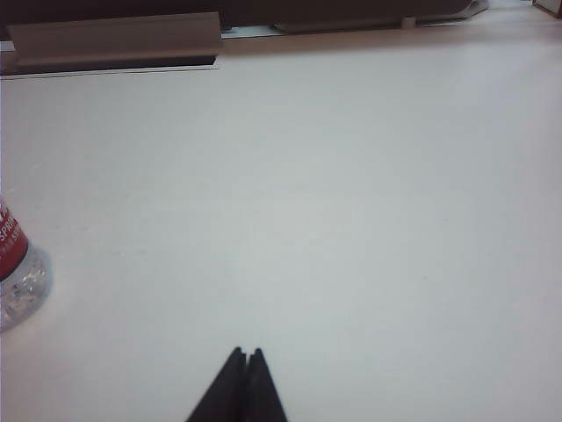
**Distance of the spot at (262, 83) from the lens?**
The depth is 0.553m.

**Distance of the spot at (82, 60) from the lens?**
The depth is 0.699m.

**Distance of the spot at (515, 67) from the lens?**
The depth is 0.535m.

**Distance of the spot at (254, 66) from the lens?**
The depth is 0.610m.

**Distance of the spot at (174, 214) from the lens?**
The depth is 0.330m.

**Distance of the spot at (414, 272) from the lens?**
The depth is 0.264m.

